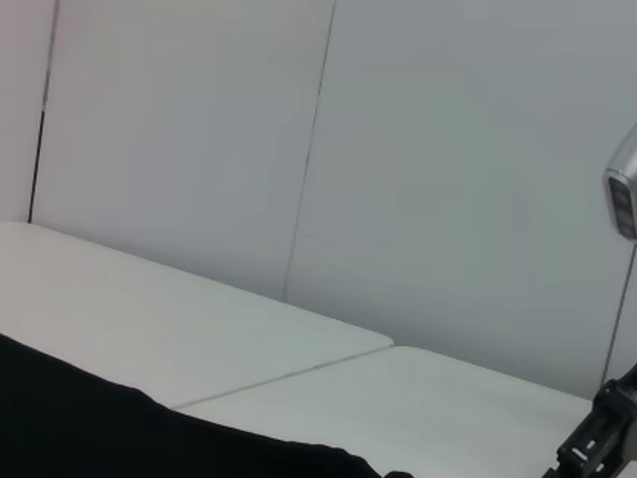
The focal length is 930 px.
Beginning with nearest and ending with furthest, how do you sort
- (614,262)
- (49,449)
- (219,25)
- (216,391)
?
(49,449) → (216,391) → (614,262) → (219,25)

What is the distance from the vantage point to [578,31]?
0.899 m

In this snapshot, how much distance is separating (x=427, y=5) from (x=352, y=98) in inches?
4.88

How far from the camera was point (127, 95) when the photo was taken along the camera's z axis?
1.133 metres

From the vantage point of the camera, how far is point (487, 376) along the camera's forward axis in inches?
34.92

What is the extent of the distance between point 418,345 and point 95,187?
1.493 feet

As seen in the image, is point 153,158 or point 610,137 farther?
point 153,158

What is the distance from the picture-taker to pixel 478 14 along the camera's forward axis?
94.1cm

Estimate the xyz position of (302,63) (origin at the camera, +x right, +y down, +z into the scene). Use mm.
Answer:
(-17, -192, 1030)

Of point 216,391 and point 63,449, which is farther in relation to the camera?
point 216,391

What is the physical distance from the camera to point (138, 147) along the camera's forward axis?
1.131 meters

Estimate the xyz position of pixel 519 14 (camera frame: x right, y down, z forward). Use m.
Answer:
(0.199, -0.221, 0.923)

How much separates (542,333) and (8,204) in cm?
67.3

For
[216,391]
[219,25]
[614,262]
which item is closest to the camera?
[216,391]

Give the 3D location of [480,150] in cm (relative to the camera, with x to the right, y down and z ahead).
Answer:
(16.4, -9.0, 94.4)

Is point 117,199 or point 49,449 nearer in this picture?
point 49,449

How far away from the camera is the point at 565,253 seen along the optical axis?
0.908 m

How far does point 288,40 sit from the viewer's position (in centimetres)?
103.6

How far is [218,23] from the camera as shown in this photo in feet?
3.524

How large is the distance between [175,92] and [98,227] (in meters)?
0.197

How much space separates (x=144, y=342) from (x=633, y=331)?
455mm

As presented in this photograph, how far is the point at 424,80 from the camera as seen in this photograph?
0.968 metres

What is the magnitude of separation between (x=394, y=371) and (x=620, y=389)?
313mm
